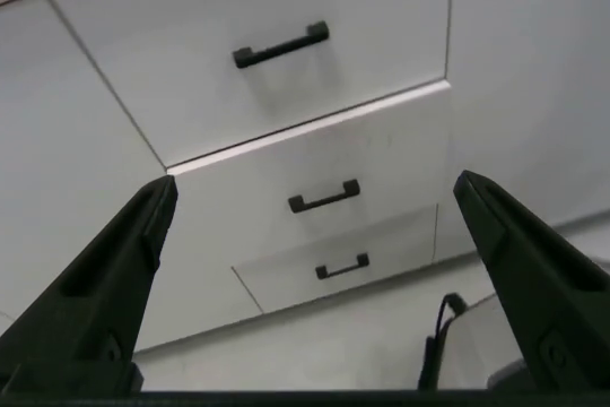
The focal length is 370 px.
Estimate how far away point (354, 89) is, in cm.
44.9
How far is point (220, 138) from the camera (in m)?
0.464
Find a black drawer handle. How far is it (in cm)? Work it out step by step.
Pixel: (246, 58)
Opposite edges: (235, 60), (328, 28)
Span in the image = sqrt((328 - 235)^2 + (60 - 28)^2) = 98 px
True span ≈ 10.0 cm
Depth = focal length * true span / span in the image = 370 * 10.0 / 98 = 37.8 cm
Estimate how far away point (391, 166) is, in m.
0.530
